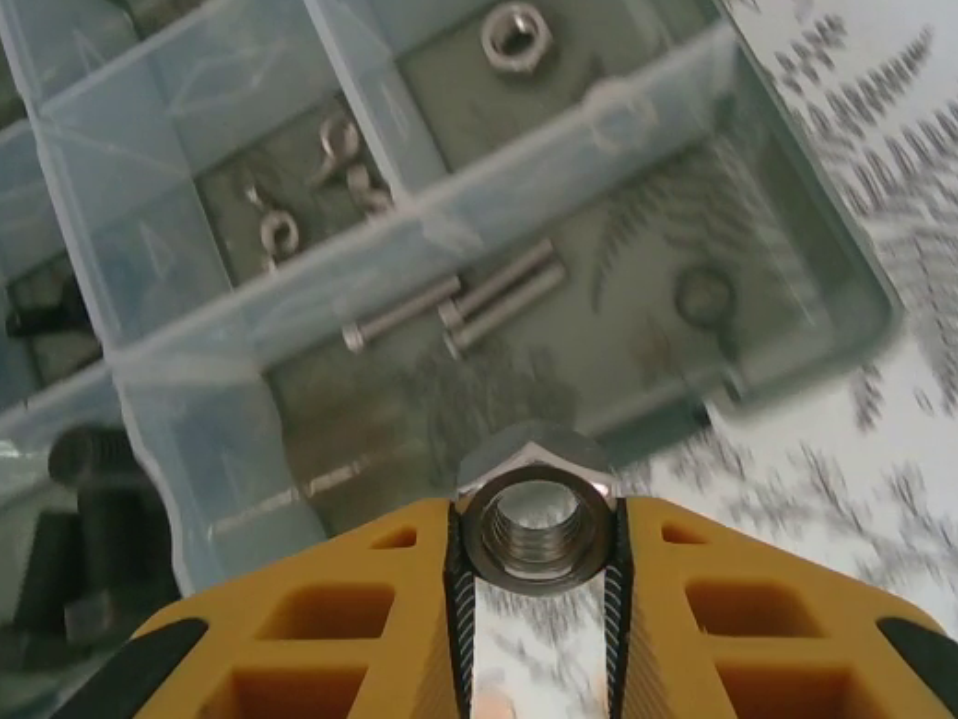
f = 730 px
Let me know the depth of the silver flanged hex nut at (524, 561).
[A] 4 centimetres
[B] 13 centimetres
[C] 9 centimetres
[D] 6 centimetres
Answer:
[C]
